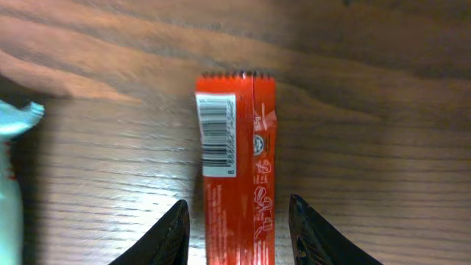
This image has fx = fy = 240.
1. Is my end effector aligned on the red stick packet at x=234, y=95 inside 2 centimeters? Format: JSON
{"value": false}
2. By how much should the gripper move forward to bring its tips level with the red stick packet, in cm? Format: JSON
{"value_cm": 2.2}
